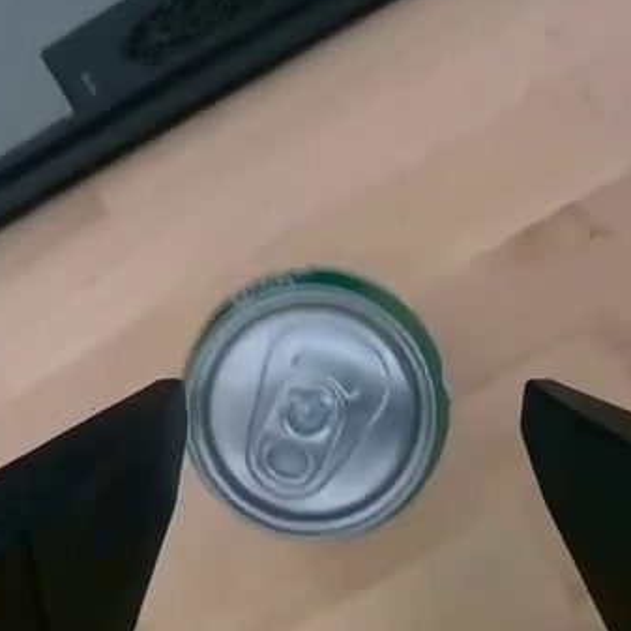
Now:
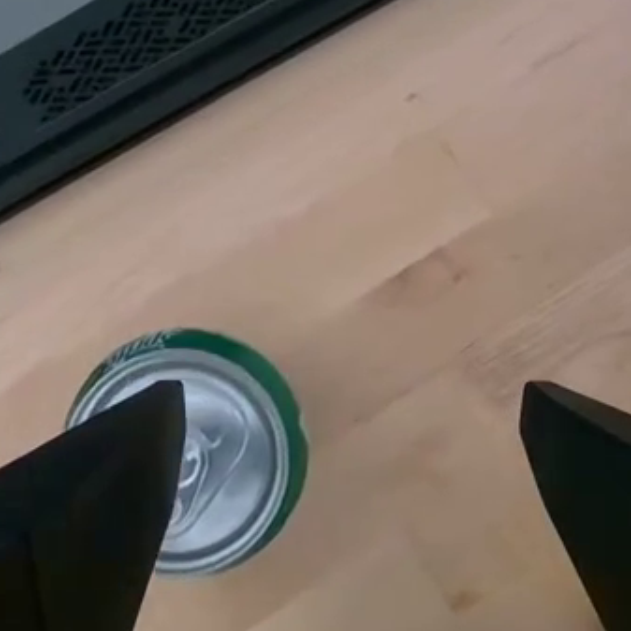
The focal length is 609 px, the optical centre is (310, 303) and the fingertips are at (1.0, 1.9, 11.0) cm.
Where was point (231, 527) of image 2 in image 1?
[367, 487]
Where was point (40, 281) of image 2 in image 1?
[148, 227]
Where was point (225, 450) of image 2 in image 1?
[364, 402]
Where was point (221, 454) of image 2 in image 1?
[359, 406]
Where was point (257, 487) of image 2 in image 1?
[397, 446]
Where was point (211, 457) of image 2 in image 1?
[348, 409]
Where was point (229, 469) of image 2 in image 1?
[368, 423]
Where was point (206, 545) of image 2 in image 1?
[342, 505]
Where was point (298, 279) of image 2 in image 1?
[420, 230]
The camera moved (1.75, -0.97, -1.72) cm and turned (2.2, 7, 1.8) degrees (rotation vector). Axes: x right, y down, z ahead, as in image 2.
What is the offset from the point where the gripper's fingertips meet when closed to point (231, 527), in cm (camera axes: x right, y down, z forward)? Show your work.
Same point in image 1: (367, 487)
Lens distortion: small
Without the rotation = (367, 487) rotated by (-2.2, -7, -1.8) degrees = (299, 511)
Parallax in x = 299 − 231 = 68 px
Pixels from centre = 299 − 310 = -11 px
Depth = (focal length × move right − pixels from centre × move ahead) ÷ parallax = (609 × 1.75 − (-11) × (-1.72)) ÷ 68 = (1065.75 − 18.92) ÷ 68 = 1046.83 ÷ 68 = 15.4 cm
Right of the camera = (x − centre x) × depth ÷ focal length = (231 − 310) × 15.4 ÷ 609 = -2.0 cm
Down from the camera = (y − centre y) × depth ÷ focal length = (527 − 303) × 15.4 ÷ 609 = 5.7 cm
From the fingertips = (right, down, depth) − fingertips = (-2.0, 5.7, 15.4) − (1.0, 1.9, 11.0) = (-3.0, 3.8, 4.4) cm
Would the fingertips close on that exact spot? no
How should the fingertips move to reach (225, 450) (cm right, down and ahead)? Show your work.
Same point in image 1: (364, 402)
Lens distortion: small
Without the rotation = (364, 402) rotated by (-2.2, -7, -1.8) degrees = (293, 425)
Parallax in x = 293 − 225 = 68 px
Pixels from centre = 293 − 310 = -17 px
Depth = (focal length × move right − pixels from centre × move ahead) ÷ parallax = (609 × 1.75 − (-17) × (-1.72)) ÷ 68 = (1065.75 − 29.24) ÷ 68 = 1036.51 ÷ 68 = 15.2 cm
Right of the camera = (x − centre x) × depth ÷ focal length = (225 − 310) × 15.2 ÷ 609 = -2.1 cm
Down from the camera = (y − centre y) × depth ÷ focal length = (450 − 303) × 15.2 ÷ 609 = 3.7 cm
From the fingertips = (right, down, depth) − fingertips = (-2.1, 3.7, 15.2) − (1.0, 1.9, 11.0) = (-3.1, 1.8, 4.2) cm
Would the fingertips close on that exact spot? no
